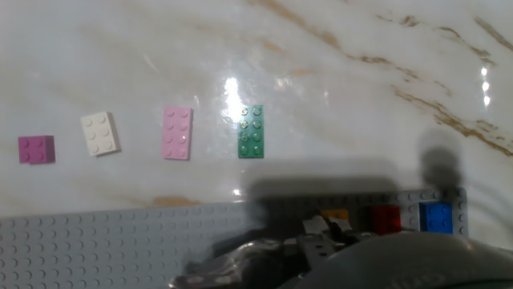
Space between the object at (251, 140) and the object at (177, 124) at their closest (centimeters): 2.8 cm
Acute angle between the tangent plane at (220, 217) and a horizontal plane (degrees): 1°
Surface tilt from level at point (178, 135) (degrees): 2°
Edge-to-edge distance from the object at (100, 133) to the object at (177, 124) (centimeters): 2.5 cm
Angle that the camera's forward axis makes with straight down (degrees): 2°
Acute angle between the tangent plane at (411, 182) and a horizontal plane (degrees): 0°
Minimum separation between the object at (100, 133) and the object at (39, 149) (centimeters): 2.1 cm
